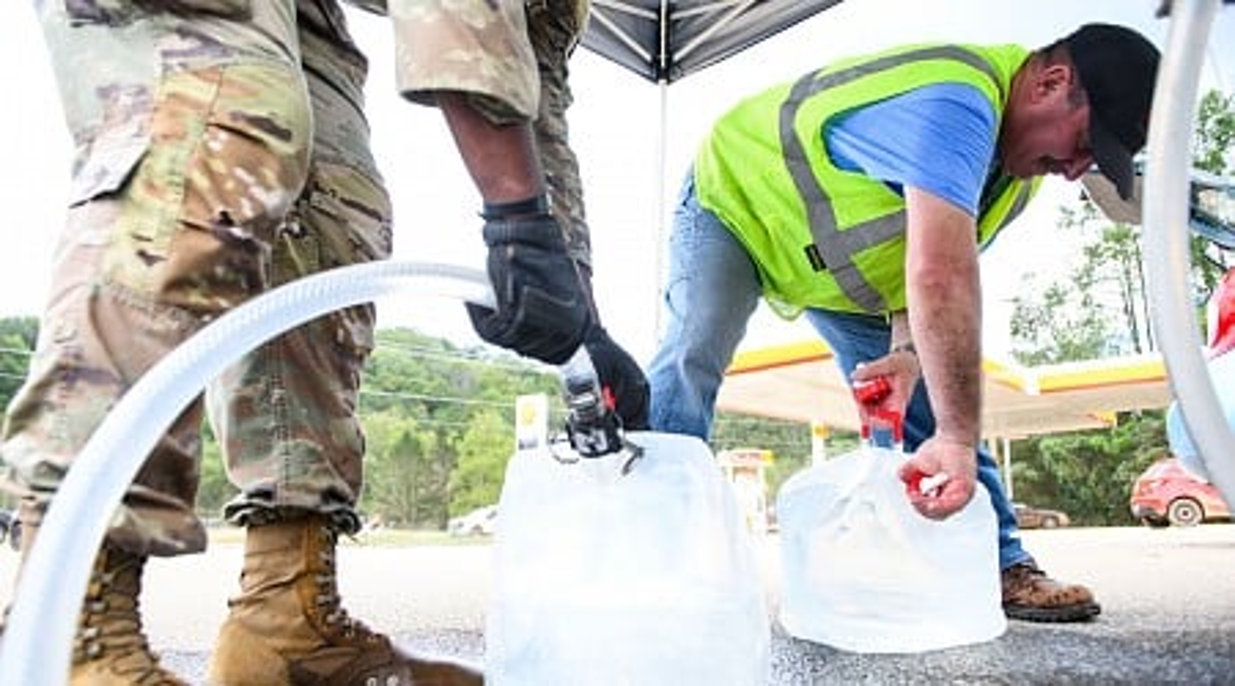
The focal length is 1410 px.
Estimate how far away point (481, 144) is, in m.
1.337
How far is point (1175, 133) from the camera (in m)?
1.104
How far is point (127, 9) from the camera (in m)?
1.314
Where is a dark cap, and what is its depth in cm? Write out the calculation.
Position in the image: (1115, 94)
Edge pixels: (1110, 26), (1126, 198)
Span in the image = √((1126 - 1110)² + (198 - 26)²) = 173 px
Actual span ≈ 23.2 cm
Distance from the camera = focal length · actual span / span in the image = 1410 · 23.2 / 173 = 189.1 cm
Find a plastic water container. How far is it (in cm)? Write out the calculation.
Position in the image: (885, 561)
Edge pixels: (778, 514), (1005, 621)
Span in the image = √((1005 - 778)² + (621 - 514)²) = 251 px
Actual span ≈ 36.7 cm
Distance from the camera = focal length · actual span / span in the image = 1410 · 36.7 / 251 = 206.2 cm
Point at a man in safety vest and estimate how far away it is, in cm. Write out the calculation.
Position in the image: (896, 234)
Edge pixels: (703, 437), (1088, 26)
Span in the image = √((1088 - 703)² + (437 - 26)²) = 563 px
Actual span ≈ 81.2 cm
Distance from the camera = focal length · actual span / span in the image = 1410 · 81.2 / 563 = 203.4 cm
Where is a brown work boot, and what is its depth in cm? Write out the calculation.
Position in the image: (1044, 596)
Edge pixels: (1000, 580), (1101, 610)
Span in the image = √((1101 - 1000)² + (610 - 580)²) = 105 px
Actual span ≈ 16.7 cm
Distance from the camera = focal length · actual span / span in the image = 1410 · 16.7 / 105 = 224.3 cm
